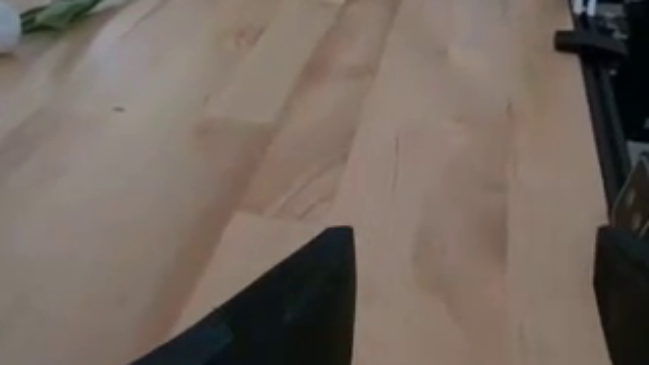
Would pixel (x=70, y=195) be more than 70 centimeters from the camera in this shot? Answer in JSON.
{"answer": false}
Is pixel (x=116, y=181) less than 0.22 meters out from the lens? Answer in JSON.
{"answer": false}
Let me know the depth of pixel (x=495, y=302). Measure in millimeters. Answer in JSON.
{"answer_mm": 309}
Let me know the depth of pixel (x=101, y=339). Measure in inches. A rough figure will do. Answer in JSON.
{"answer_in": 12}
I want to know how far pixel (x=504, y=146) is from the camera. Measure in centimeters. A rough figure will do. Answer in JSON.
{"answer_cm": 41}
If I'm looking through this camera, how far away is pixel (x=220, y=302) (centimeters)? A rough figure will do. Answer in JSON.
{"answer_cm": 31}
